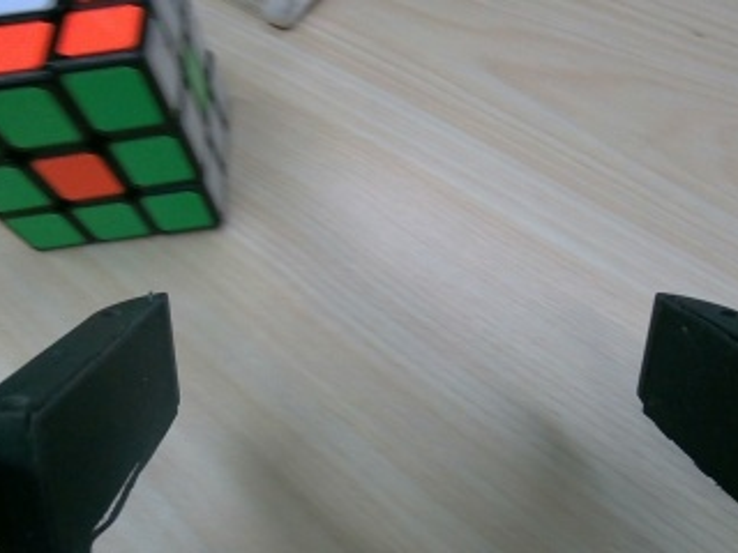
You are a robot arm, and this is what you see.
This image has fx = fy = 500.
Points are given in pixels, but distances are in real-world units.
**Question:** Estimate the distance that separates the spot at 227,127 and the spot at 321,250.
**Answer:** 5.8 centimeters.

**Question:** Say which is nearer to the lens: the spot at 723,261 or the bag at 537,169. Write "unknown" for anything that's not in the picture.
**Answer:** unknown

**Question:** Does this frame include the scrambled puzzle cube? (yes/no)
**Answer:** Yes.

